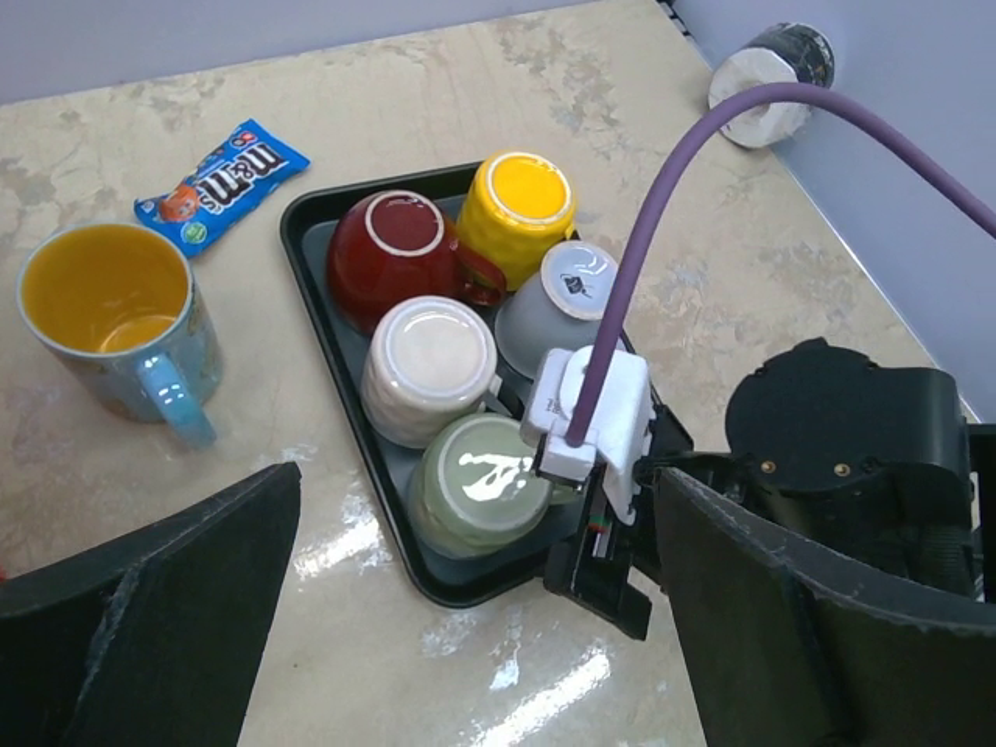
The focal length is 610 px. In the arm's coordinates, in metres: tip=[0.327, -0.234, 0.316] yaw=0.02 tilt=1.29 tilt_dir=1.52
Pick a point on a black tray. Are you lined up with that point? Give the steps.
Black tray: at (319, 296)
Going straight down, the gripper lands at: (385, 595)
Offset right in the image ≈ -0.070 m
Offset up in the image ≈ 0.220 m
Image right, in the arm's axes = (cos(yaw), sin(yaw)) = (cos(0.02), sin(0.02)) = (1.000, 0.020)
Image up, in the arm's axes = (-sin(yaw), cos(yaw)) = (-0.020, 1.000)
Move = offset right * image right + offset up * image up = -0.070 * (1.000, 0.020) + 0.220 * (-0.020, 1.000) = (-0.074, 0.219) m
New position = tip + move = (0.327, -0.234) + (-0.074, 0.219) = (0.253, -0.015) m
Distance to move = sqrt((-0.074)^2 + 0.219^2) = 0.231 m
Lined up (within 0.02 m)? 0.231 >= 0.02, so no
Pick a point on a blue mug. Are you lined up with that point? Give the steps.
Blue mug: at (117, 319)
Going straight down, the gripper lands at: (385, 595)
Offset right in the image ≈ -0.196 m
Offset up in the image ≈ 0.170 m
Image right, in the arm's axes = (cos(yaw), sin(yaw)) = (cos(0.02), sin(0.02)) = (1.000, 0.020)
Image up, in the arm's axes = (-sin(yaw), cos(yaw)) = (-0.020, 1.000)
Move = offset right * image right + offset up * image up = -0.196 * (1.000, 0.020) + 0.170 * (-0.020, 1.000) = (-0.199, 0.166) m
New position = tip + move = (0.327, -0.234) + (-0.199, 0.166) = (0.128, -0.068) m
Distance to move = sqrt((-0.199)^2 + 0.166^2) = 0.259 m
Lined up (within 0.02 m)? 0.259 >= 0.02, so no
